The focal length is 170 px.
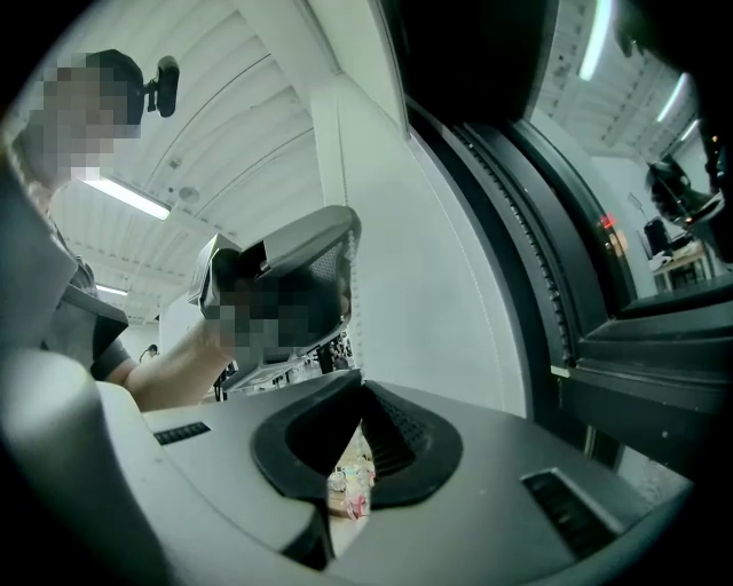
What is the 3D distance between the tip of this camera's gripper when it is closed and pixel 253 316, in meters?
0.100

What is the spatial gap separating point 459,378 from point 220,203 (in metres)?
2.362

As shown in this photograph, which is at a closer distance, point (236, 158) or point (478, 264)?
point (478, 264)

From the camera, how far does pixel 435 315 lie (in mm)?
226

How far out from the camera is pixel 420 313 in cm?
23.4

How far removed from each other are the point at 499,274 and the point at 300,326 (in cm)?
25.6

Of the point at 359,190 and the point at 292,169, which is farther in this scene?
the point at 292,169

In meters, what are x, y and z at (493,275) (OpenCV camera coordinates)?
(0.178, -0.022, 0.205)

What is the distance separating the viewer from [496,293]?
199 mm

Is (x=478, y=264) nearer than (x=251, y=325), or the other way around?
(x=251, y=325)

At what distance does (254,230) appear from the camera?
76.24 inches

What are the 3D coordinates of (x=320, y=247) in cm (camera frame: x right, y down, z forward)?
(-3.6, -3.6, 13.7)

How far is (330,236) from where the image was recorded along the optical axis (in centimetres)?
13.3

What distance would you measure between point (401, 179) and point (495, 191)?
0.161 m

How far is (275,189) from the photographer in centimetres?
155.2

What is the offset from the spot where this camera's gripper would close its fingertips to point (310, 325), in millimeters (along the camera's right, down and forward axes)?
(-44, -20, 55)

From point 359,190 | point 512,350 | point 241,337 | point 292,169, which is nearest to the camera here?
point 241,337

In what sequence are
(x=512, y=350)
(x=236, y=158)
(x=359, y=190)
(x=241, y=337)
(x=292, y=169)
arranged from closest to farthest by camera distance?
(x=241, y=337) → (x=512, y=350) → (x=359, y=190) → (x=236, y=158) → (x=292, y=169)

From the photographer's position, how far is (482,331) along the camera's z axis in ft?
0.652

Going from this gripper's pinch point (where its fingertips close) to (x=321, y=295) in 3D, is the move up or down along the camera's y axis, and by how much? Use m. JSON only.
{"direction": "up", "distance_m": 0.049}

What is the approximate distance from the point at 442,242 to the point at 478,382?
20.3cm

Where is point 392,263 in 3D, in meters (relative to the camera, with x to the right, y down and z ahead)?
(0.044, -0.043, 0.261)

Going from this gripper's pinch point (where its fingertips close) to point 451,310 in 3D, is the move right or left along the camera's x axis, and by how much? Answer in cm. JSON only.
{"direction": "right", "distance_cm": 12.7}

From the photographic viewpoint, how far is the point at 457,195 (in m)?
0.236

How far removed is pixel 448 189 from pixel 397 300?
0.202 metres

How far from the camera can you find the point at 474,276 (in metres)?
0.215

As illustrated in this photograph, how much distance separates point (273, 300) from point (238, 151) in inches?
69.79
